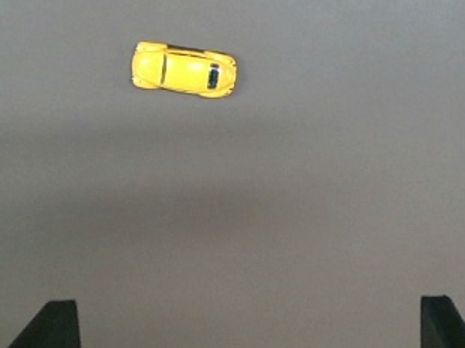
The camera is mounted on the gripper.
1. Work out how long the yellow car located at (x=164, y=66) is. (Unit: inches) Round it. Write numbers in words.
four inches
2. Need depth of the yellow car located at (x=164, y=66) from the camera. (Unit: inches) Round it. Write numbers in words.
twenty-two inches
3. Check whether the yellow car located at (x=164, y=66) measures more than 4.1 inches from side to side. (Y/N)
N
